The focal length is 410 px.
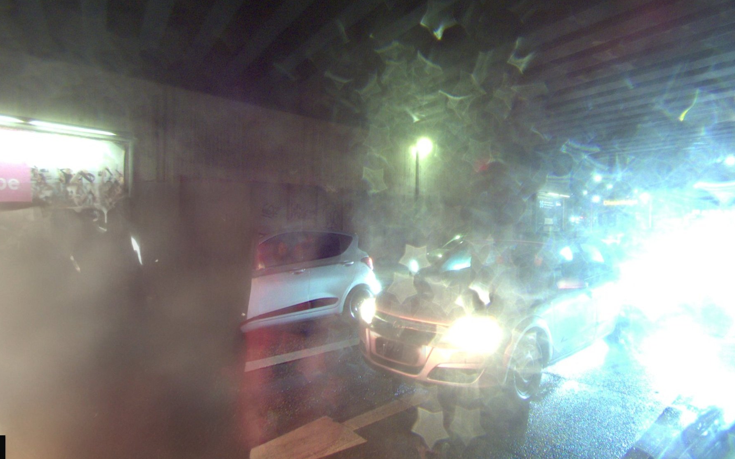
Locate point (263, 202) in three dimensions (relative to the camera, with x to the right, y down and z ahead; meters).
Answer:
(-3.07, -0.76, 12.09)

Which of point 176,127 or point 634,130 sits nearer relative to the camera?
point 176,127

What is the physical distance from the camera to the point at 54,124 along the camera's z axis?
8.24 meters

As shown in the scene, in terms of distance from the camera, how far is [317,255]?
596cm

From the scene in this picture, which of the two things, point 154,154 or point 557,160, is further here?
point 557,160

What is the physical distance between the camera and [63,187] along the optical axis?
28.9ft

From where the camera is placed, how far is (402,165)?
1608 cm

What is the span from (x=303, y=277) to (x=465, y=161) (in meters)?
14.7

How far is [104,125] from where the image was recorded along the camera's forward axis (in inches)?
369

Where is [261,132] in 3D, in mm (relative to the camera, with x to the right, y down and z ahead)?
(-3099, -2733, 12009)

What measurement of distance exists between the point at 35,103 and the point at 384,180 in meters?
10.2

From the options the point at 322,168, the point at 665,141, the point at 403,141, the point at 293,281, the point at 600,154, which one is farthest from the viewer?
the point at 600,154

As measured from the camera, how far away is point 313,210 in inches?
524

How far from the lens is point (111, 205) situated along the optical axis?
9.40 meters

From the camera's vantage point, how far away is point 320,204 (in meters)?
13.5

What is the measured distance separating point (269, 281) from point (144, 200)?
6.33 m

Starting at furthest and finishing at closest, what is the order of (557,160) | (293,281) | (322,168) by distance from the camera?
(557,160), (322,168), (293,281)

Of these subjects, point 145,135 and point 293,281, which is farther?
point 145,135

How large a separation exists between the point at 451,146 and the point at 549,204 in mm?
8394

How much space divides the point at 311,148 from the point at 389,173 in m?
3.54

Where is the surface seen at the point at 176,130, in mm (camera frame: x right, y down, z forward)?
(-4875, -2428, 10437)

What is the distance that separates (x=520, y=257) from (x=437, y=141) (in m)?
14.4

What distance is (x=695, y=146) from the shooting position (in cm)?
1937
